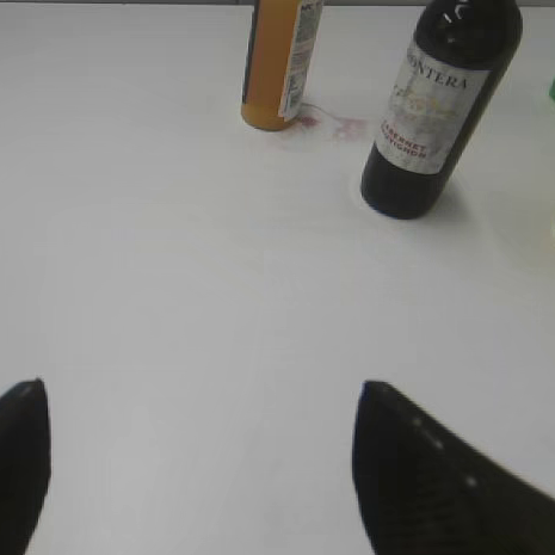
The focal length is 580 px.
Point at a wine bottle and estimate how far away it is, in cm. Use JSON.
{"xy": [441, 108], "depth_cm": 37.7}
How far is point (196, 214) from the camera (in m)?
0.451
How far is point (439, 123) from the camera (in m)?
0.385
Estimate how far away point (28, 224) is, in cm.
43.8
